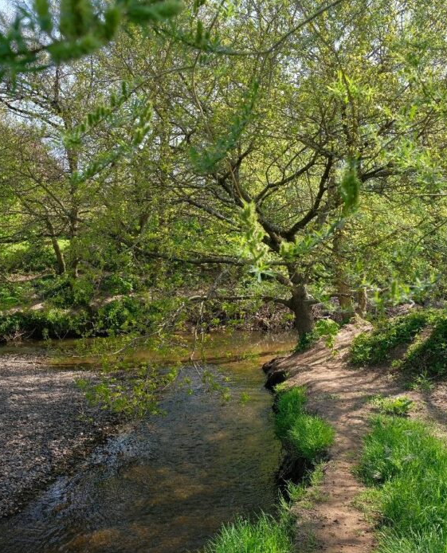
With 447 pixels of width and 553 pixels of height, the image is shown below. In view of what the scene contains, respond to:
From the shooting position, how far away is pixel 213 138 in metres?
2.98

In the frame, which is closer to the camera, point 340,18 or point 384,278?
point 384,278

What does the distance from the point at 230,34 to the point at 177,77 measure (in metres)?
1.15

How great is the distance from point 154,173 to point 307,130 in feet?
8.71

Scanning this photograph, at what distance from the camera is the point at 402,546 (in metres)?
3.67

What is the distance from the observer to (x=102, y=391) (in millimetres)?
6019

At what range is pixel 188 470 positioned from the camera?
288 inches

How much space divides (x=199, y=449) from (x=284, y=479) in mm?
1875

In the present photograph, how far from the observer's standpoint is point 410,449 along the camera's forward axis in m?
5.37

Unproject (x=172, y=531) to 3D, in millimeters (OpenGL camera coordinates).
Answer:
(-583, -2912, -5676)

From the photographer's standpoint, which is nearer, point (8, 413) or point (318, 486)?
point (318, 486)

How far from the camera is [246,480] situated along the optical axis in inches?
270

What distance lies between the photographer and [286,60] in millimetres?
7412

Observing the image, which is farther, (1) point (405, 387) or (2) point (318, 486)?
(1) point (405, 387)

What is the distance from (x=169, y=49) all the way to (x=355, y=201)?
7.35ft

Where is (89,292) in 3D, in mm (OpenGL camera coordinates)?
(-2139, -248, -7913)

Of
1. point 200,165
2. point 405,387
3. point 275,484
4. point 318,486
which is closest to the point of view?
point 200,165

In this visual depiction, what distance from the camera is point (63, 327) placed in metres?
16.6

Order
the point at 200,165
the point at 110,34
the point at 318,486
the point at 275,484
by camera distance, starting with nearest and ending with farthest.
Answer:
the point at 110,34, the point at 200,165, the point at 318,486, the point at 275,484

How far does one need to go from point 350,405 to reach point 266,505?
246 centimetres

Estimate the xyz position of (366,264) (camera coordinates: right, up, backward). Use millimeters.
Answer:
(1644, 143, -5705)

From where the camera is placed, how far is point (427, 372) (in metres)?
8.61

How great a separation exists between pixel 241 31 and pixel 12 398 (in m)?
8.21
